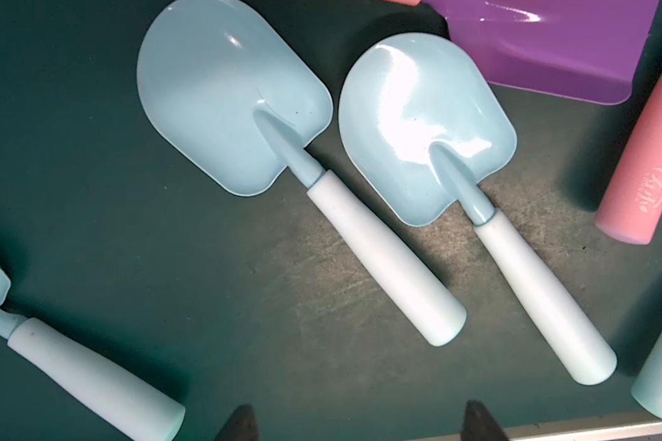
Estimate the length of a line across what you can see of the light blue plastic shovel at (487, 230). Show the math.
True size: about 20.5 cm
Endpoints: (371, 47), (585, 384)
Size in pixels = sqrt((585 - 371)^2 + (384 - 47)^2) = 399 px
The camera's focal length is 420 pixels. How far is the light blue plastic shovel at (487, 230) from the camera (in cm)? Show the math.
Depth = focal length * true size / size in pixels = 420 * 20.5 / 399 = 21.6 cm
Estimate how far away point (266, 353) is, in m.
0.256
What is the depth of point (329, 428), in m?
0.274
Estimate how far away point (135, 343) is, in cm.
25.4
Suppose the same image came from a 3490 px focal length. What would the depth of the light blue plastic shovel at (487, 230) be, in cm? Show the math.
Depth = focal length * true size / size in pixels = 3490 * 20.5 / 399 = 179.3 cm
